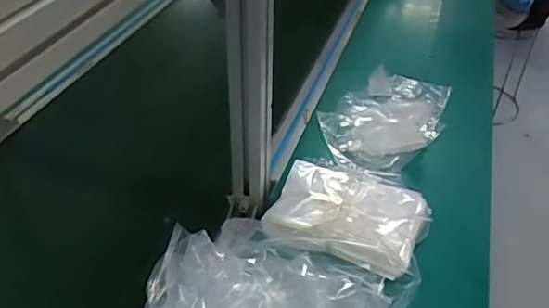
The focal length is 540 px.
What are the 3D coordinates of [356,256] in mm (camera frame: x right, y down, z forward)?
(99, 123, 644)

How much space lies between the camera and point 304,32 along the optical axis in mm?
1451

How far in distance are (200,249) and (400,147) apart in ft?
1.253

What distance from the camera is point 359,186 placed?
724 millimetres

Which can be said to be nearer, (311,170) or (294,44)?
(311,170)

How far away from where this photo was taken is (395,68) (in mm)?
2169

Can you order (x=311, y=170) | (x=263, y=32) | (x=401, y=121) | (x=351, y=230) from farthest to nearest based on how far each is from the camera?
(x=401, y=121)
(x=311, y=170)
(x=351, y=230)
(x=263, y=32)

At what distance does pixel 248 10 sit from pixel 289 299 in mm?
310

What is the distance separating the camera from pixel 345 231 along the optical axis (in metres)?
0.659

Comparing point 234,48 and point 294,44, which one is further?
point 294,44

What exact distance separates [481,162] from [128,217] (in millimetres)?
591

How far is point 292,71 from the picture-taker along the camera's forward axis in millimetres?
1543

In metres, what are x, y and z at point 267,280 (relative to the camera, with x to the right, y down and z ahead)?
(-0.008, 0.139, 0.589)

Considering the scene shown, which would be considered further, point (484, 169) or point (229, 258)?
point (484, 169)

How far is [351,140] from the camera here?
0.870 m

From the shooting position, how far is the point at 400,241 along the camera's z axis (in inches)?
26.12

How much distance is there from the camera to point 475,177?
2.849 ft

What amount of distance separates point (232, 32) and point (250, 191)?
0.225 m

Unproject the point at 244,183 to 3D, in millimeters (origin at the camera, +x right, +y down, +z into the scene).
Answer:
(-40, 39, 706)

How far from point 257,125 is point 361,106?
313 millimetres

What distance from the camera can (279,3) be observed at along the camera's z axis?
1.445m

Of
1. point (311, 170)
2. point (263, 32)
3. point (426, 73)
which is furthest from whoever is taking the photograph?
point (426, 73)

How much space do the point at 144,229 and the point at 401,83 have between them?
558 mm
